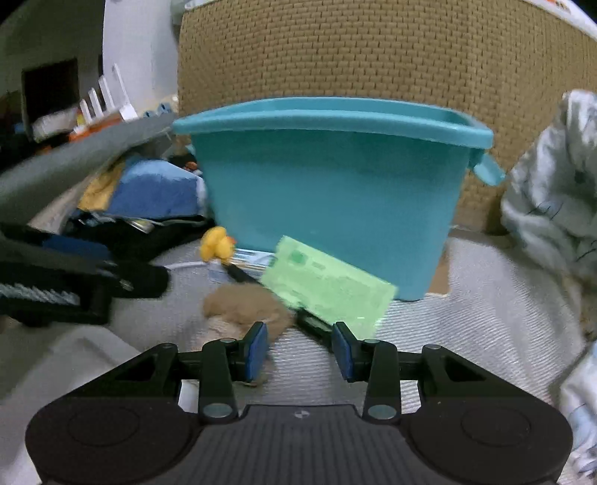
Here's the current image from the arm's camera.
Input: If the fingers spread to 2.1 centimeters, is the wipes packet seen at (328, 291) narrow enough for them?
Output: No.
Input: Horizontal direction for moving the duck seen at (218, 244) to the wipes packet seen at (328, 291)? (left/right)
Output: Right.
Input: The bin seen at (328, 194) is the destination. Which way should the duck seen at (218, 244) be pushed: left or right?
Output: Right.
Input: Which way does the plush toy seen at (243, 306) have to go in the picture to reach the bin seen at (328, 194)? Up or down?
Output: Up.
